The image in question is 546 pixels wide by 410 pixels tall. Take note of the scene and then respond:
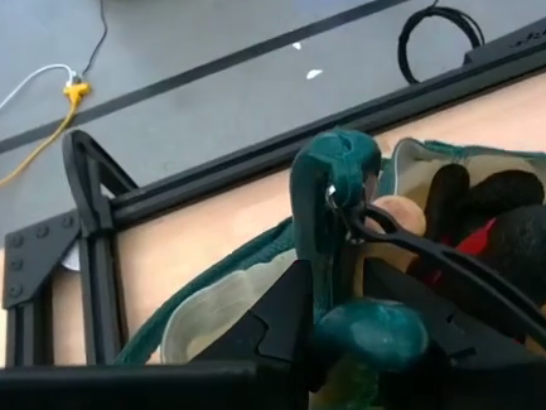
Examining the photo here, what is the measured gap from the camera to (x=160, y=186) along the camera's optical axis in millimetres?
317

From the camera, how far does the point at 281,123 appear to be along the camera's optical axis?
4.799 feet

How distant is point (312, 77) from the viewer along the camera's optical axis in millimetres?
1533

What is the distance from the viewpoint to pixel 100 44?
6.282ft

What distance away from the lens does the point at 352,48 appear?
5.119ft

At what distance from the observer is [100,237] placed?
0.307 meters

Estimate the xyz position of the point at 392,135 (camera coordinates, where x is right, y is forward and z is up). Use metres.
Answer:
(0.094, 0.314, 0.054)

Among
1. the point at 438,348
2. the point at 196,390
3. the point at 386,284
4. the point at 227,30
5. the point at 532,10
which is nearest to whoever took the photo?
the point at 196,390

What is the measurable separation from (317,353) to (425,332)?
0.90 inches

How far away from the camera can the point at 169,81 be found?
5.566 ft

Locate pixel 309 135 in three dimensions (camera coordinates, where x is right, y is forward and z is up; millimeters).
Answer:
(28, 312, 53)

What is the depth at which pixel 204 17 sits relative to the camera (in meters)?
1.842

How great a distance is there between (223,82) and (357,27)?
0.578 metres

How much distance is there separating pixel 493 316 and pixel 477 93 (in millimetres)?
259

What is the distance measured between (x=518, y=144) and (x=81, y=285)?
0.337 meters

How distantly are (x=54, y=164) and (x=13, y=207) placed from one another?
0.212m

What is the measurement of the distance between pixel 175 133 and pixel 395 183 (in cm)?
149.1

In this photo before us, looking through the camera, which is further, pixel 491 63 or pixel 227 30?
pixel 227 30

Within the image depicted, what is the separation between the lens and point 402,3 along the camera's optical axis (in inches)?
63.71

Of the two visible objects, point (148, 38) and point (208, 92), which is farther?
point (148, 38)

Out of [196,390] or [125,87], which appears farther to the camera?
[125,87]

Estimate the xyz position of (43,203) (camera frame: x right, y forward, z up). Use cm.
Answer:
(-83.4, 152.7, 0.5)

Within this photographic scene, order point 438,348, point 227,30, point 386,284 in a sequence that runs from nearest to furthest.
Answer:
point 438,348 < point 386,284 < point 227,30
